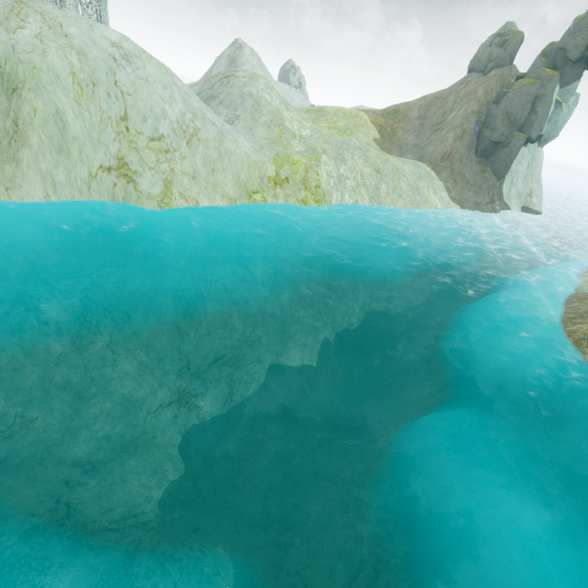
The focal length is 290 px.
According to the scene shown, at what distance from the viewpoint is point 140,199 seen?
57.5 feet

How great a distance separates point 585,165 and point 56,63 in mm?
76019

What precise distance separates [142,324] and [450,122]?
42.4 meters

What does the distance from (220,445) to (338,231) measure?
18.2 m

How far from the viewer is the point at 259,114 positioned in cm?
2602

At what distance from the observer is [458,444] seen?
10703 mm

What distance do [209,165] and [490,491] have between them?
72.1ft

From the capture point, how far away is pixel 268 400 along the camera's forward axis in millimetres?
15516

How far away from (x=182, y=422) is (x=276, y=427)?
4.72 m

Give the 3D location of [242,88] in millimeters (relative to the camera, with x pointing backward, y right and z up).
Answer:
(-26062, -4602, 18203)

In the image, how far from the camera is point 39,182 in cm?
1552

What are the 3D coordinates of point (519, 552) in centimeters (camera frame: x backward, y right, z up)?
(-751, 576, -660)

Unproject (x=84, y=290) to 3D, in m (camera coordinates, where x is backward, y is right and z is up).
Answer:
(-14.55, -10.35, 0.16)

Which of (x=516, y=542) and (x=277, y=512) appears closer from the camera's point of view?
(x=516, y=542)

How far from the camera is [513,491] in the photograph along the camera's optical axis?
870cm

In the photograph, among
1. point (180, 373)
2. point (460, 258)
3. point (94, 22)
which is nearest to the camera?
point (180, 373)

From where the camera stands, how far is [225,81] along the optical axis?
26.7m

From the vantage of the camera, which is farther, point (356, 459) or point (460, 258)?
point (460, 258)

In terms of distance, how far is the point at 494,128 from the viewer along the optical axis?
3431 cm

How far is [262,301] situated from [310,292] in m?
4.45

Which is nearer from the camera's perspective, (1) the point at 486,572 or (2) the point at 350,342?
(1) the point at 486,572

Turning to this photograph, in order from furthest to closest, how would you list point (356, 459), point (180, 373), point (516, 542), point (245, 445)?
point (180, 373) > point (245, 445) > point (356, 459) > point (516, 542)

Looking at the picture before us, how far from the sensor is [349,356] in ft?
73.2
